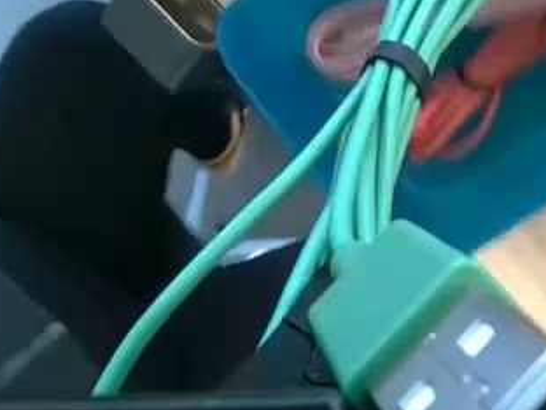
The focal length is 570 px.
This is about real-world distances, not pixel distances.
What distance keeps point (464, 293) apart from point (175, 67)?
0.606 feet

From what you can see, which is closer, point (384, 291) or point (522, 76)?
point (384, 291)

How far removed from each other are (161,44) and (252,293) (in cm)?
30.9

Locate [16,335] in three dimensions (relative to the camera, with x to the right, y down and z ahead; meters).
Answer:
(-0.208, 0.106, 0.486)

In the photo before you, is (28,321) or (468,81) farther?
(28,321)

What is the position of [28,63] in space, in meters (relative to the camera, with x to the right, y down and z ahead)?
(-0.216, -0.126, 0.514)

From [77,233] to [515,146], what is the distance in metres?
0.443

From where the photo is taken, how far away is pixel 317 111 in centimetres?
23.9

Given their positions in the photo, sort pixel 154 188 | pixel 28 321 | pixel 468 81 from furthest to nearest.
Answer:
pixel 154 188 → pixel 28 321 → pixel 468 81

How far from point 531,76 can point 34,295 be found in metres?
0.446

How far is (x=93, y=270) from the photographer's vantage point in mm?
567

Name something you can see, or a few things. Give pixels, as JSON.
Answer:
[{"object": "red-orange cable", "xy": [503, 55]}, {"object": "green USB cable", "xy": [401, 65]}]

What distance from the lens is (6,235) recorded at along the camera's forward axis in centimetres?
55.1

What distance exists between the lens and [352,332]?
7.2cm

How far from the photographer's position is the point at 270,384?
0.061 metres

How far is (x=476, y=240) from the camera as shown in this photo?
0.223 metres

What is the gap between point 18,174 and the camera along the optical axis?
0.551 metres

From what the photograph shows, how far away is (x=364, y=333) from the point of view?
0.233 feet
